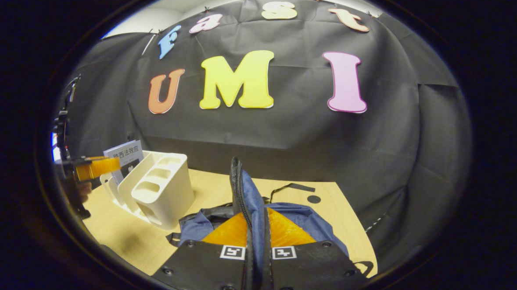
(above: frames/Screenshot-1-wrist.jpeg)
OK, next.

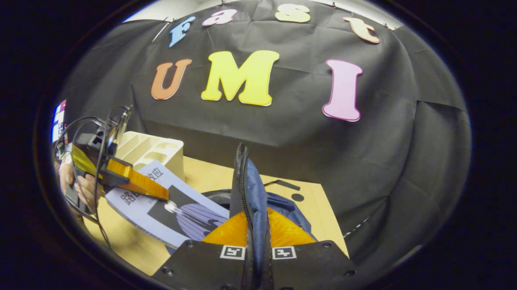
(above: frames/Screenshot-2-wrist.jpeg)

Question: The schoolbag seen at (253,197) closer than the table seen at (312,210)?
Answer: Yes

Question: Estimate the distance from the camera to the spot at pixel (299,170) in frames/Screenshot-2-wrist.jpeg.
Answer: Maybe 24.5 in.

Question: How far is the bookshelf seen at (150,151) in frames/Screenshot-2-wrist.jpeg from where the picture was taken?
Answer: Its depth is about 14.1 in.

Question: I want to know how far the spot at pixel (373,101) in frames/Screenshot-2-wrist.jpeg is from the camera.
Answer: The camera is 16.1 in from the spot at pixel (373,101) in frames/Screenshot-2-wrist.jpeg.

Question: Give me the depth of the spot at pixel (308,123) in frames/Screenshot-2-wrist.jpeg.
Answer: Its depth is about 20.7 in.

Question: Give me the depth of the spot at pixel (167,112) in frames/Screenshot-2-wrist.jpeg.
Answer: 26.2 in.

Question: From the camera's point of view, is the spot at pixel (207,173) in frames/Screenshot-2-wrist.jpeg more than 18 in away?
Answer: Yes

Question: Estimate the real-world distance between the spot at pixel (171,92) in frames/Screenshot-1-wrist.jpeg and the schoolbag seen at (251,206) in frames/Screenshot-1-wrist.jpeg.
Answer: The distance is about 31.9 in.

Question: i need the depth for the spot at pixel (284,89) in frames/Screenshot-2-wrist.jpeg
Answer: Looks like 20.7 in.

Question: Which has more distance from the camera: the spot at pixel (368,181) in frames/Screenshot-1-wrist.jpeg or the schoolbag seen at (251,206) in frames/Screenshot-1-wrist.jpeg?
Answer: The spot at pixel (368,181) in frames/Screenshot-1-wrist.jpeg.

